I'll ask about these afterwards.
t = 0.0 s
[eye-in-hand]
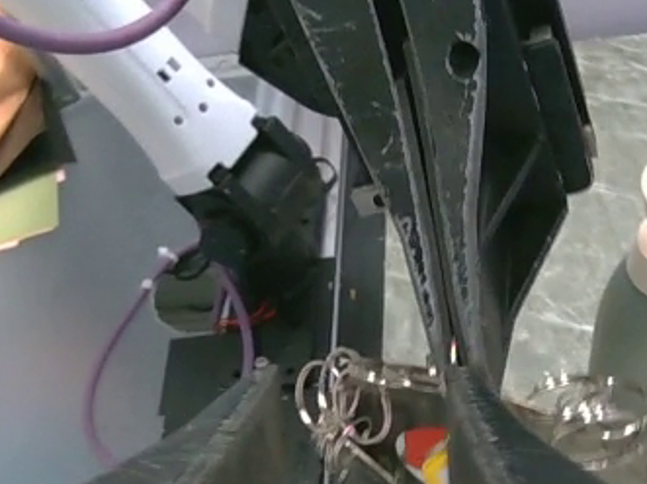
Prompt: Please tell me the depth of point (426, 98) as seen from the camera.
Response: 7.3 inches

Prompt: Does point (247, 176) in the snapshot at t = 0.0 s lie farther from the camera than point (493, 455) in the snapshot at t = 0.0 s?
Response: Yes

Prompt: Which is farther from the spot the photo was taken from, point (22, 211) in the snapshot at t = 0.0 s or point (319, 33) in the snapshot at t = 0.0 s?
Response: Point (22, 211) in the snapshot at t = 0.0 s

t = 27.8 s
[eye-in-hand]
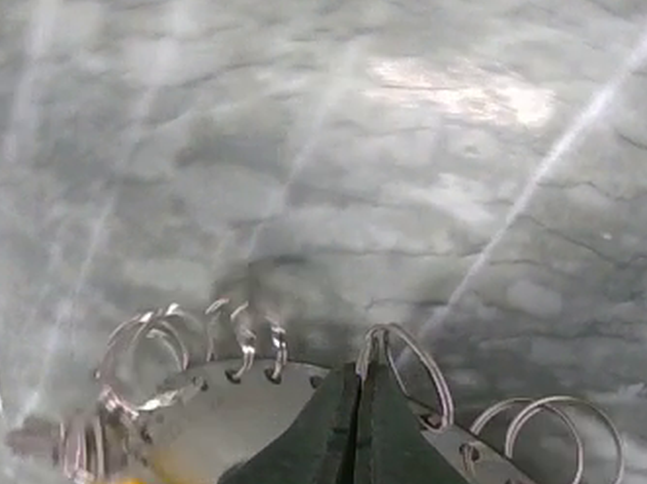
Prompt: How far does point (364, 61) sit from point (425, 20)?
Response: 0.5 inches

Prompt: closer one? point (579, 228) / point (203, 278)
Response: Point (579, 228)

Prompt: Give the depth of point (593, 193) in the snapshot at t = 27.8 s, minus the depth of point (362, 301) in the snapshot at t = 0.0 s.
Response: -18.4 inches

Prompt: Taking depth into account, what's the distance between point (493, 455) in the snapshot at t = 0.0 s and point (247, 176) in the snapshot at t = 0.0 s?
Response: 16.4 inches

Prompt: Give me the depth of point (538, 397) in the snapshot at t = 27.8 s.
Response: 5.9 inches

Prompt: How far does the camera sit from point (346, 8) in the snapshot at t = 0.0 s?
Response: 7.4 inches

